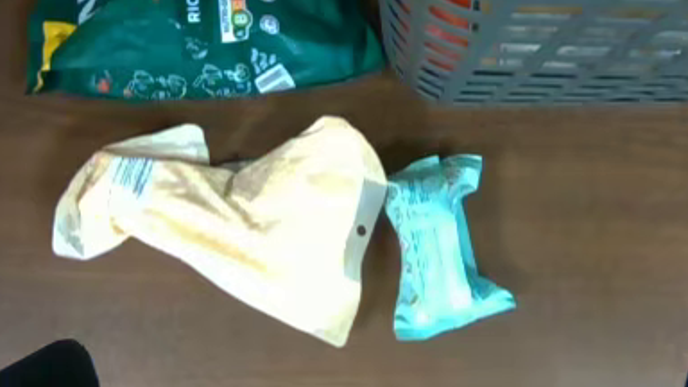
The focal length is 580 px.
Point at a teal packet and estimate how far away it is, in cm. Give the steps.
Pixel: (438, 246)
Endpoints: (419, 160), (457, 327)
Apparent size = √((457 − 419)² + (327 − 160)²) = 171 px
True size ≈ 11.5 cm
Depth = focal length × true size / apparent size = 580 × 11.5 / 171 = 39.0 cm
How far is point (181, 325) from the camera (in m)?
0.394
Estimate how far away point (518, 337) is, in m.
0.415
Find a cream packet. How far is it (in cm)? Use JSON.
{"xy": [251, 226], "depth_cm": 38.1}
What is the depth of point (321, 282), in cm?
38.5
